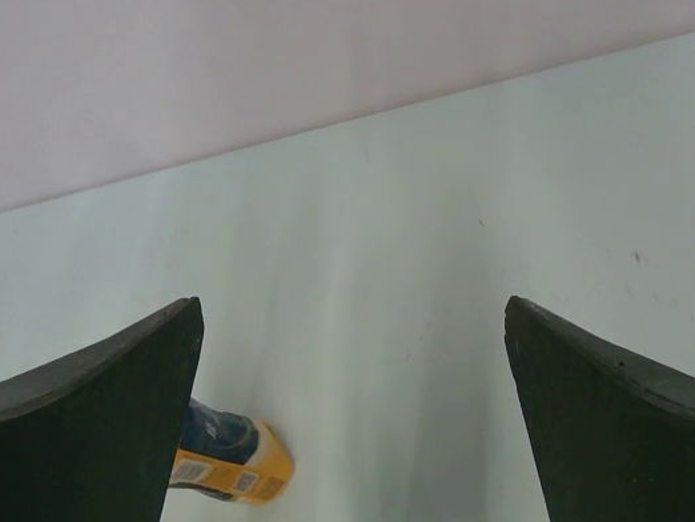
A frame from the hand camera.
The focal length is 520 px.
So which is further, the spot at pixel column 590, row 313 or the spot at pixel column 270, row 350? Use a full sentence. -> Between the spot at pixel column 590, row 313 and the spot at pixel column 270, row 350, the object deeper in the scene is the spot at pixel column 270, row 350.
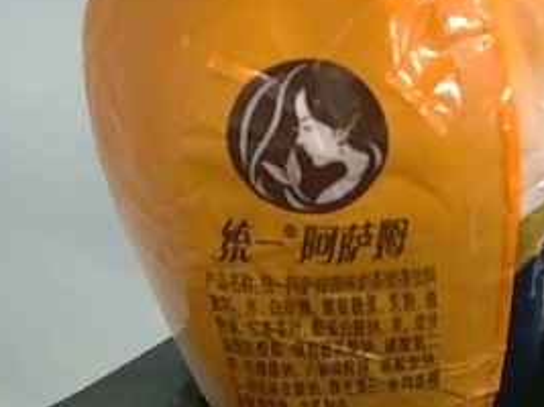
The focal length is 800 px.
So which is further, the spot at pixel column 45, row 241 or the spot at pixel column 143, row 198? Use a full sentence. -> Between the spot at pixel column 45, row 241 and the spot at pixel column 143, row 198, the object deeper in the scene is the spot at pixel column 45, row 241.
